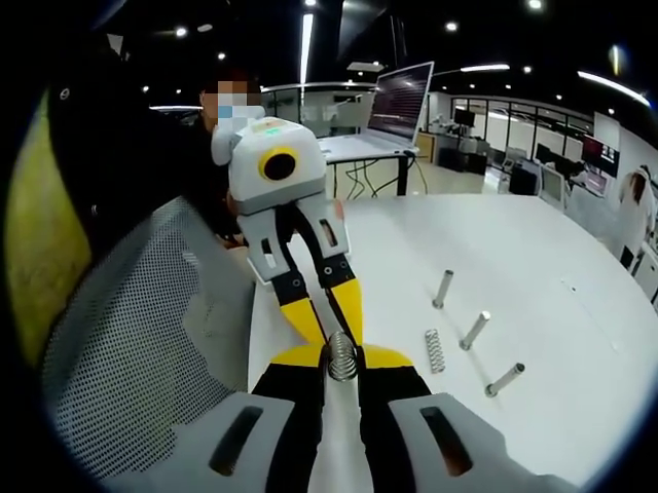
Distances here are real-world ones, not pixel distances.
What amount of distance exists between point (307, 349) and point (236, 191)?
118mm

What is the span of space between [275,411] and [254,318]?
0.234 metres

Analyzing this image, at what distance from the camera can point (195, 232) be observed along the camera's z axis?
0.240 m

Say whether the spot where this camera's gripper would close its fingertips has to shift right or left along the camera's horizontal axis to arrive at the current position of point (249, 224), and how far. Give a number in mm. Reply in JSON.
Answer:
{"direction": "left", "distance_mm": 75}

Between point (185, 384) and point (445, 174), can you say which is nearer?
point (185, 384)

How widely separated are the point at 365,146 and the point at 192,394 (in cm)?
61.1

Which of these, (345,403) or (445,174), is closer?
(345,403)

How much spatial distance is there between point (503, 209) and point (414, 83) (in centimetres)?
47.5

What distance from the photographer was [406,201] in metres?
0.572

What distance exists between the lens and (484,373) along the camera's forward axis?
0.174m

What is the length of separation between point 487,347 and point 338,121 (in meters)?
5.865

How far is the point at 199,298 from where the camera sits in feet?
0.703

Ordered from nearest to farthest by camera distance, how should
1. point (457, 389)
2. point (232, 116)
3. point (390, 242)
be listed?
point (232, 116) < point (457, 389) < point (390, 242)

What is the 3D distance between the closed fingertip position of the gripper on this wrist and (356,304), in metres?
0.034

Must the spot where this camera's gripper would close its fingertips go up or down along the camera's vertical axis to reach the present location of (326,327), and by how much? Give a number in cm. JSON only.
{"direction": "down", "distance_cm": 3.1}

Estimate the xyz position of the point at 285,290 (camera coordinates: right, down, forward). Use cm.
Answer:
(-3.5, 2.7, 14.4)

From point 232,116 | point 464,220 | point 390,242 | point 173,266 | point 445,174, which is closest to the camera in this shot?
point 232,116

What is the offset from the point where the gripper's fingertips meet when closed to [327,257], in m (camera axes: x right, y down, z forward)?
(-0.011, -0.057, 0.034)

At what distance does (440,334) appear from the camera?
0.757 ft

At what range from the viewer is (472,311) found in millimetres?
252

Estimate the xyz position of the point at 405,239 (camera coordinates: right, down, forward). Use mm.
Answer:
(134, -21, 411)

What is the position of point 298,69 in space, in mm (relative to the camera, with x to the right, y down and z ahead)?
(-999, -4725, 4142)

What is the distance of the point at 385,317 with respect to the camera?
0.851 feet

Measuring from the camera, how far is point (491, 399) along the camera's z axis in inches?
5.72

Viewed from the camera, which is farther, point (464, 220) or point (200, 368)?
point (464, 220)

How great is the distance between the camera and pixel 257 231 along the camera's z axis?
16.3cm

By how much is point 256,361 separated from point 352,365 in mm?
155
